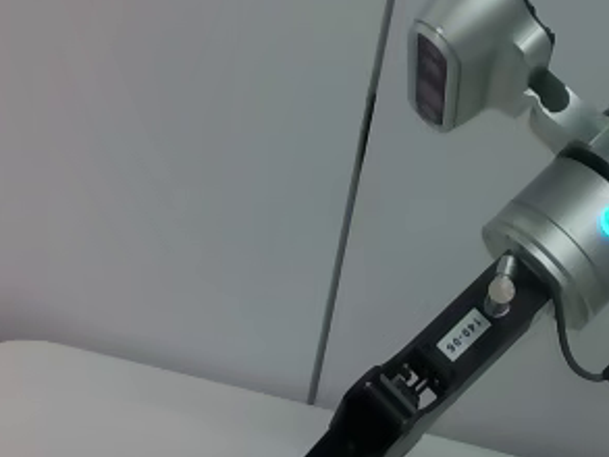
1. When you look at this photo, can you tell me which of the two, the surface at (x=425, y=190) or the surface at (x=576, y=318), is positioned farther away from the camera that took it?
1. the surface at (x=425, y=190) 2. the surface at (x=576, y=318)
1
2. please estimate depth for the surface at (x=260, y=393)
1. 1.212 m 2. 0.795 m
2
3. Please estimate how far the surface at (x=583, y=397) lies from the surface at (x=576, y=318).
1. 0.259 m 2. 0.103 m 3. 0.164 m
1
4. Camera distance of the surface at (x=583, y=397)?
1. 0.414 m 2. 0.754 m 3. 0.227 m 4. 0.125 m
2
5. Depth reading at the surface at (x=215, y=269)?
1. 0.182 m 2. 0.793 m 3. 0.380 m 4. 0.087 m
2
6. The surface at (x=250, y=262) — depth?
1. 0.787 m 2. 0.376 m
1
